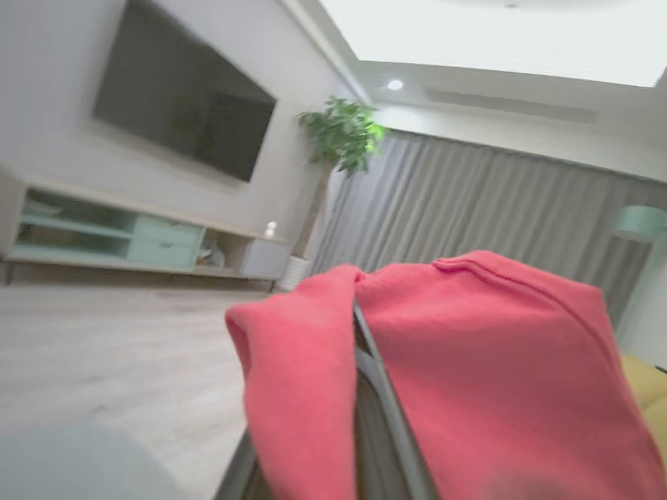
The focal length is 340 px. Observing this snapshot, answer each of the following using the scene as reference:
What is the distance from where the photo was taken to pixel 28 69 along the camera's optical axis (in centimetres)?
162.6

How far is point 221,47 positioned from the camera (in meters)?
2.420

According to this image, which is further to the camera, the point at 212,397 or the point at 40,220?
the point at 40,220

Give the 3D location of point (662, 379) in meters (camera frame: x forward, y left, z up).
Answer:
(1.195, -1.201, -0.469)

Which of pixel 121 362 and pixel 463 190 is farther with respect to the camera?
pixel 463 190

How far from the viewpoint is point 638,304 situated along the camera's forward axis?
2594 mm

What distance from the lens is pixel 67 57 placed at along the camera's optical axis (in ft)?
5.720

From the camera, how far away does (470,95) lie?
3.261m

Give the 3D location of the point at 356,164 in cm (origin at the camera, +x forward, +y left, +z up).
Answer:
(329.5, -20.9, 78.9)

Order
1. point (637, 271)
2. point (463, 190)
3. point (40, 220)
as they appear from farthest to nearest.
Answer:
point (463, 190) > point (637, 271) > point (40, 220)

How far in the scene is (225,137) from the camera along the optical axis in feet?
8.383

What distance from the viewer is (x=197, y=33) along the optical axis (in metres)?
2.179

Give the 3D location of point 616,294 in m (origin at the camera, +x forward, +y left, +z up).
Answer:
(2.871, -2.392, -0.377)

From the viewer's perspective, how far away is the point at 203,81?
2281mm

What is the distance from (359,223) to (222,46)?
2202mm

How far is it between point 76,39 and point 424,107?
3.104 m

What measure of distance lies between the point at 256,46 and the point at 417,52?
4.086 ft

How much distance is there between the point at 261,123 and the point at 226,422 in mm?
2301

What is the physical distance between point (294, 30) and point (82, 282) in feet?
8.073

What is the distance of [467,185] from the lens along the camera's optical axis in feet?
11.605

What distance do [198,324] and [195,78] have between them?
1.551 metres

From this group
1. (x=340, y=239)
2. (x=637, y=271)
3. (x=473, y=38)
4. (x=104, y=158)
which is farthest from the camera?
(x=340, y=239)

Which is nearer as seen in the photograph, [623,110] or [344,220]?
[623,110]
